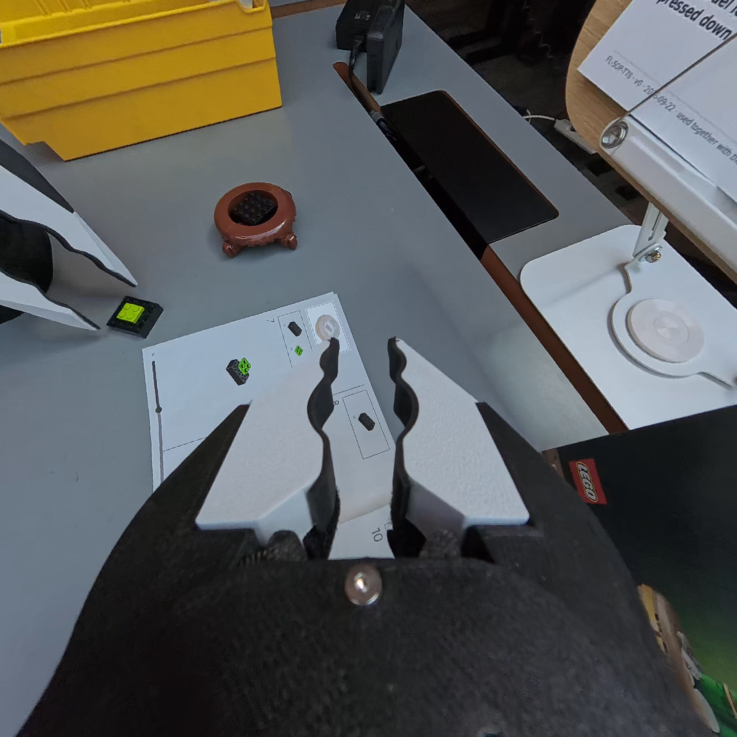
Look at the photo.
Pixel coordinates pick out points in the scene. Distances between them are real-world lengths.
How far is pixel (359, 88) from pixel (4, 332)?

487 millimeters

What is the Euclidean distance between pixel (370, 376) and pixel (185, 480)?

198 millimeters

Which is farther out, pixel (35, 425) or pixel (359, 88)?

pixel (359, 88)

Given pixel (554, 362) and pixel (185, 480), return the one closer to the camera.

pixel (185, 480)

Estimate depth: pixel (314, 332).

279 millimeters

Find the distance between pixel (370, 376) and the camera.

263 millimeters

